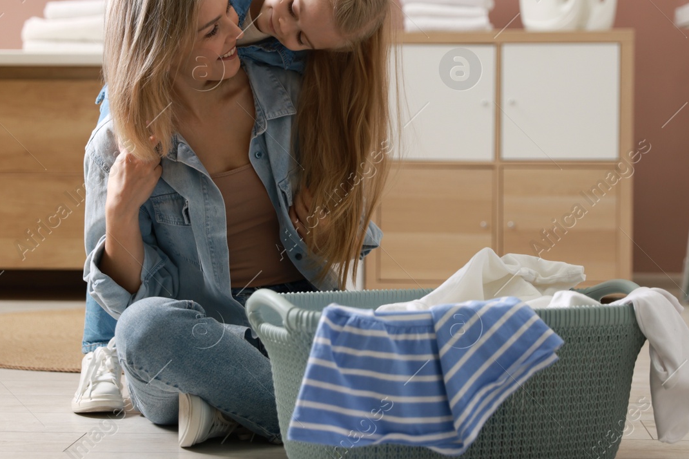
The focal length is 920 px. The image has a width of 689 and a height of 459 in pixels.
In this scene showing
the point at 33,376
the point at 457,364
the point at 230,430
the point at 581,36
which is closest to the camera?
the point at 457,364

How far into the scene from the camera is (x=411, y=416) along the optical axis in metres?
0.86

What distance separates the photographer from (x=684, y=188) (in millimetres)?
2689

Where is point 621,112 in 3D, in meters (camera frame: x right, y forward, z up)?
(0.69, 2.31, 0.29)

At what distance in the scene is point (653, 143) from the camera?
8.82ft

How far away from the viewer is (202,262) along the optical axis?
1.21 metres

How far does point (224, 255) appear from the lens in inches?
47.4

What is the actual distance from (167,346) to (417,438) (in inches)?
13.6

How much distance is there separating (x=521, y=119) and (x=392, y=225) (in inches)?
16.6

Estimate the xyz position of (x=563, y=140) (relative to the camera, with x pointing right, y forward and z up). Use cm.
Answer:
(55, 232, 22)

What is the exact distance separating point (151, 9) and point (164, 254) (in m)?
0.34

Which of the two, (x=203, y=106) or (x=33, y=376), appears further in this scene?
(x=33, y=376)

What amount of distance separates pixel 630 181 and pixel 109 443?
159 cm

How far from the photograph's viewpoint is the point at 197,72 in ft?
3.79

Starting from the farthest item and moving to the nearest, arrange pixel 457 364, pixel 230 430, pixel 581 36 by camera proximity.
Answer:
pixel 581 36 > pixel 230 430 > pixel 457 364

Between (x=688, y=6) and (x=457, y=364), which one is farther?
(x=688, y=6)

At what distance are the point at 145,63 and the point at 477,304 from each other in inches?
18.9

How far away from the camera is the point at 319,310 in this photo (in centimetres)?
113

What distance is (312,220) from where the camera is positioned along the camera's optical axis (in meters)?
1.24

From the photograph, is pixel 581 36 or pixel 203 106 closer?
pixel 203 106

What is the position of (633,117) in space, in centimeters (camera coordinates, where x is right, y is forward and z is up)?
(82, 263, 32)

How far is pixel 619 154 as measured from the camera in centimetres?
232

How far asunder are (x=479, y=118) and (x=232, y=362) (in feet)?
4.59
